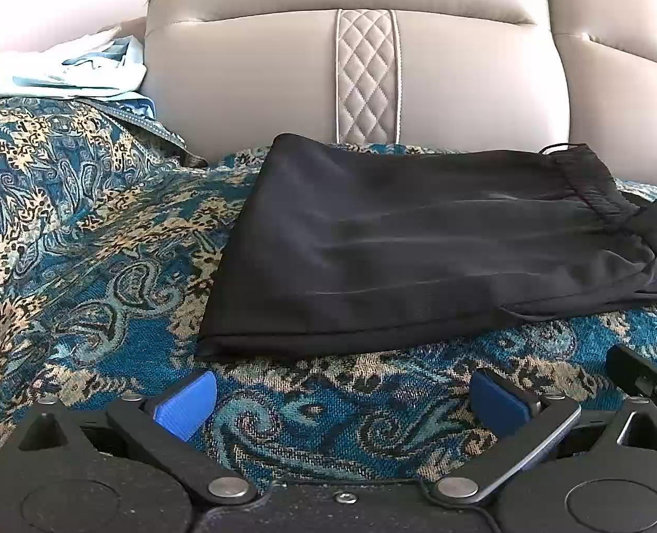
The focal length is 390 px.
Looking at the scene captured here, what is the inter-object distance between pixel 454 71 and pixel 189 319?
1.615 ft

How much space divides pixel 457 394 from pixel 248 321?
0.304ft

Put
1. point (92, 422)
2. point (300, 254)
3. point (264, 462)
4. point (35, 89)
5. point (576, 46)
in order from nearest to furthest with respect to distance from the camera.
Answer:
1. point (92, 422)
2. point (264, 462)
3. point (300, 254)
4. point (35, 89)
5. point (576, 46)

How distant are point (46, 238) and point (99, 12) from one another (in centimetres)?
83.6

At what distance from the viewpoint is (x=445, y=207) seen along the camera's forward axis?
0.787 ft

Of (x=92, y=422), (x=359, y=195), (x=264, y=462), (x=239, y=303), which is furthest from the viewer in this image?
(x=359, y=195)

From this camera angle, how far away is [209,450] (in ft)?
0.427

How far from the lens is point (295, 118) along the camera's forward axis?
1.681 ft

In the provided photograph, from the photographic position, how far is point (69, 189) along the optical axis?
34.0 centimetres

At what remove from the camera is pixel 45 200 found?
0.303m

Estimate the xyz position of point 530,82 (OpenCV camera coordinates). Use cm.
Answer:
(30.2, -28.4, 48.9)

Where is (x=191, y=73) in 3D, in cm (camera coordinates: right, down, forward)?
(-20.8, -29.2, 51.3)

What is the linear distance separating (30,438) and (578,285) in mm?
216

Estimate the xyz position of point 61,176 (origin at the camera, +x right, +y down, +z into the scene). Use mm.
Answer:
(-279, -96, 331)

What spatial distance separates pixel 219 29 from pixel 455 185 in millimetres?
460

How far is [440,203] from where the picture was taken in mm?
248

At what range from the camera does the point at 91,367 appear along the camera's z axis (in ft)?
0.531

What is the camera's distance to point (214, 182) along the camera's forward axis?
392 millimetres

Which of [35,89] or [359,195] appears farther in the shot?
[35,89]

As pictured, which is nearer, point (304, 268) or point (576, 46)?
point (304, 268)

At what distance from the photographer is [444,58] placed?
0.482 meters

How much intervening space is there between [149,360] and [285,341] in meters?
0.069

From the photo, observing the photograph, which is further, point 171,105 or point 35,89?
point 171,105
